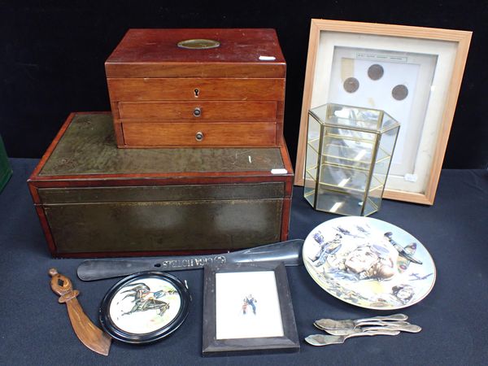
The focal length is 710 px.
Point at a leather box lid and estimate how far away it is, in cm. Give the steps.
Position in the image: (119, 164)
Edge pixels: (46, 152), (290, 167)
Span in the image = √((290 − 46)² + (167 − 152)²) = 244 px
True span ≈ 38.8 cm
Depth = focal length × true span ÷ span in the image = 710 × 38.8 ÷ 244 = 112.9 cm
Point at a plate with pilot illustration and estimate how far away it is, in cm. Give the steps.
Position in the image: (369, 263)
Edge pixels: (304, 244), (434, 281)
Span in the image = √((434 − 304)² + (281 − 244)²) = 135 px
True span ≈ 21.2 cm
Depth = focal length × true span ÷ span in the image = 710 × 21.2 ÷ 135 = 111.5 cm
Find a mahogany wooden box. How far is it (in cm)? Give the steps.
Position in the image: (157, 195)
Edge pixels: (30, 188), (289, 202)
Span in the image = √((289 − 30)² + (202 − 188)²) = 259 px
True span ≈ 40.9 cm
Depth = focal length × true span ÷ span in the image = 710 × 40.9 ÷ 259 = 112.1 cm
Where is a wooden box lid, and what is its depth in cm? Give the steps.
Position in the image: (198, 61)
Edge pixels: (108, 58), (281, 53)
Span in the image = √((281 − 108)² + (58 − 53)²) = 173 px
True span ≈ 26.7 cm
Depth = focal length × true span ÷ span in the image = 710 × 26.7 ÷ 173 = 109.6 cm
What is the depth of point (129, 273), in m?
1.102
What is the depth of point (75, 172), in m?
1.094
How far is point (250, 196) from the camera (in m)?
1.109
